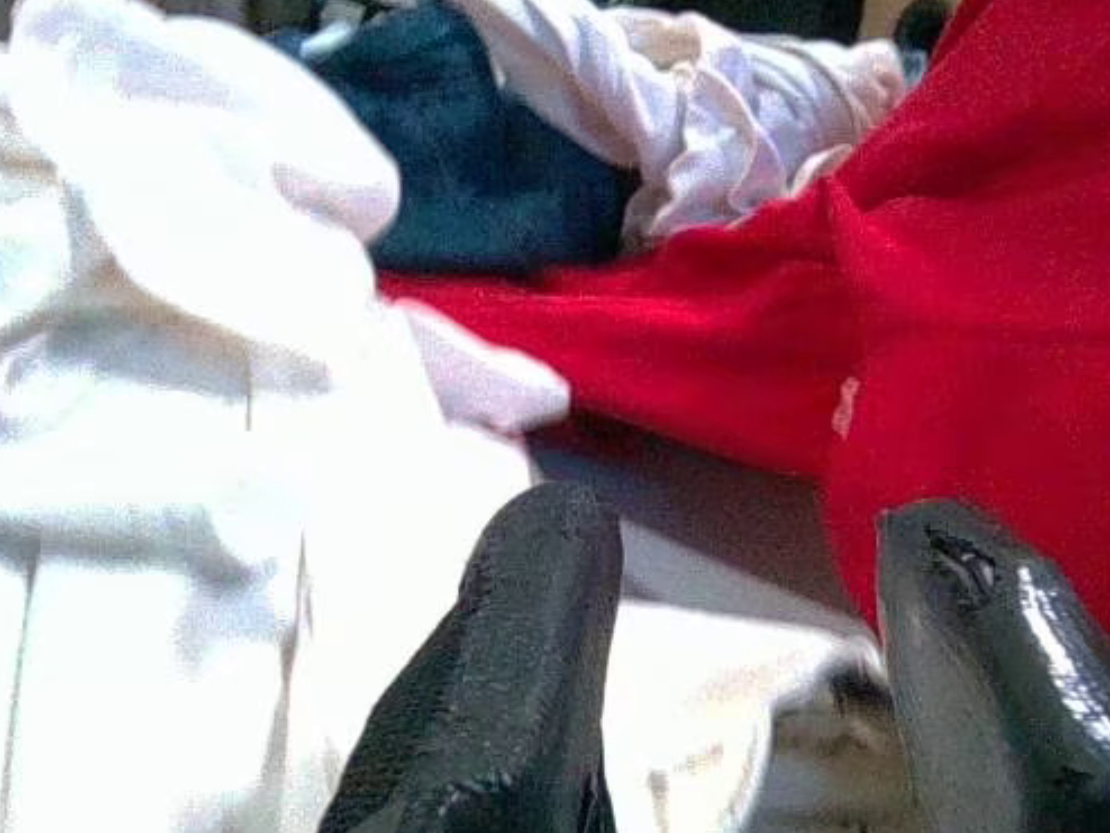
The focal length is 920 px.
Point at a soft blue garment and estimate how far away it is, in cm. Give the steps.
Location: (502, 196)
Endpoints: (428, 1), (521, 272)
Apparent size = sqrt((521 - 428)^2 + (272 - 1)^2) = 287 px
True size ≈ 11.0 cm
Depth = focal length * true size / apparent size = 920 * 11.0 / 287 = 35.3 cm
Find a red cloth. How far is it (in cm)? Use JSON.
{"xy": [1090, 277], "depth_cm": 23.7}
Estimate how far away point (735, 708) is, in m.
0.191
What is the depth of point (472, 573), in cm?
7.7
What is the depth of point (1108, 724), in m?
0.061
